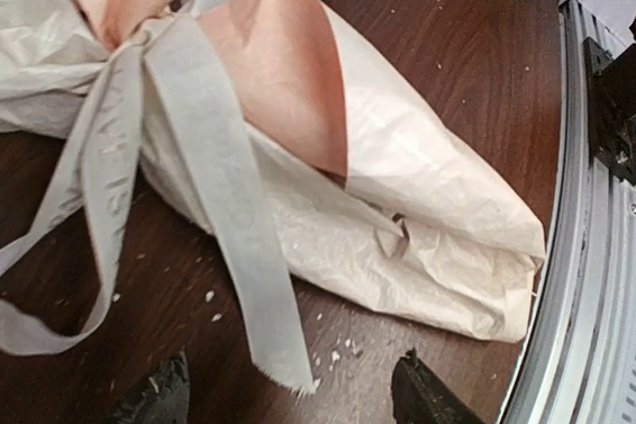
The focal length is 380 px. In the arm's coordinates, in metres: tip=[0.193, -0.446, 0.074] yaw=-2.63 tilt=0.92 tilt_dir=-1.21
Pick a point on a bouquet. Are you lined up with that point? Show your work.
Bouquet: at (270, 124)
Spot straight below the gripper: (263, 370)
Offset right in the picture ≈ -0.008 m
Offset up in the picture ≈ 0.080 m
Picture right, in the arm's axes = (cos(yaw), sin(yaw)) = (cos(-2.63), sin(-2.63)) = (-0.872, -0.490)
Picture up, in the arm's axes = (-sin(yaw), cos(yaw)) = (0.490, -0.872)
Move = offset right * picture right + offset up * picture up = -0.008 * (-0.872, -0.490) + 0.080 * (0.490, -0.872) = (0.046, -0.066) m
New position = tip + move = (0.193, -0.446) + (0.046, -0.066) = (0.239, -0.512) m
Distance to move = sqrt(0.046^2 + (-0.066)^2) = 0.080 m
Lined up (within 0.02 m)? 0.080 >= 0.02, so no
